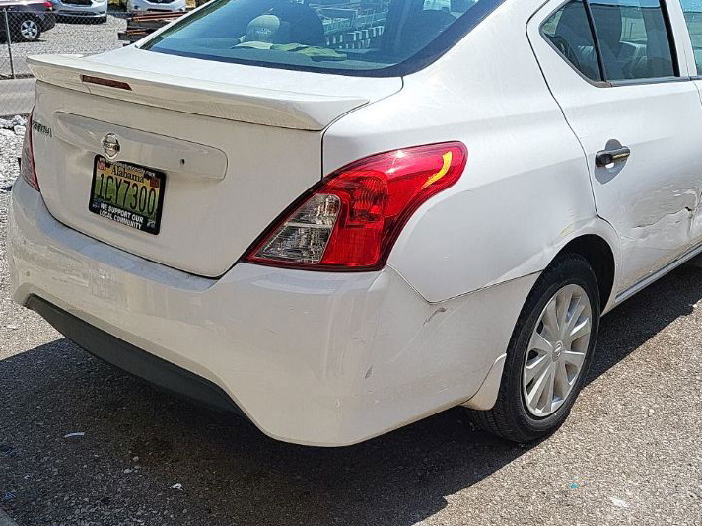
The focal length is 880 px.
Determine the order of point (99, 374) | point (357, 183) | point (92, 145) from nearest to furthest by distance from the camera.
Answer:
1. point (357, 183)
2. point (92, 145)
3. point (99, 374)

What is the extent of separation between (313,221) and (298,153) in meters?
0.19

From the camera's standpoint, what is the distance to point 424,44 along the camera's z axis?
291 cm

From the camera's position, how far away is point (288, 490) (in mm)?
3067

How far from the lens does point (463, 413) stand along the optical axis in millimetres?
3519

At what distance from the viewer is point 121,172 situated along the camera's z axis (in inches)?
113

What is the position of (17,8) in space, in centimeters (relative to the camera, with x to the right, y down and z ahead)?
(-765, -584, 2051)

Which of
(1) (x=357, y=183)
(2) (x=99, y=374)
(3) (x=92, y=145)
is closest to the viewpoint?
(1) (x=357, y=183)

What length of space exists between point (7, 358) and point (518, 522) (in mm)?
2422

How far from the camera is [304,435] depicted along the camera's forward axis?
2.57m

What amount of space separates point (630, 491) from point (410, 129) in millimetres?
1524

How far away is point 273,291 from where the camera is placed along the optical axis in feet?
8.09

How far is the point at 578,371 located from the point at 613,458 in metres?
0.36

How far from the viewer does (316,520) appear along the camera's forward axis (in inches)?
115

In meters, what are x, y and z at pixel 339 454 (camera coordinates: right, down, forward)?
(-0.04, 0.71, 3.31)

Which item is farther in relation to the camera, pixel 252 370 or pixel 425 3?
pixel 425 3

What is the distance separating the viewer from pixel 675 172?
370 cm

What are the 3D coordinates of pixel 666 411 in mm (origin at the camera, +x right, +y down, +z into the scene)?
(1309, 615, 3633)

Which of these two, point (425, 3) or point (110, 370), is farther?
point (110, 370)

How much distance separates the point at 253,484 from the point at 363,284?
105 centimetres

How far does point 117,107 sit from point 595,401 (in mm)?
2259

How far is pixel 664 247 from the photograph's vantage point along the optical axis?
3837 mm
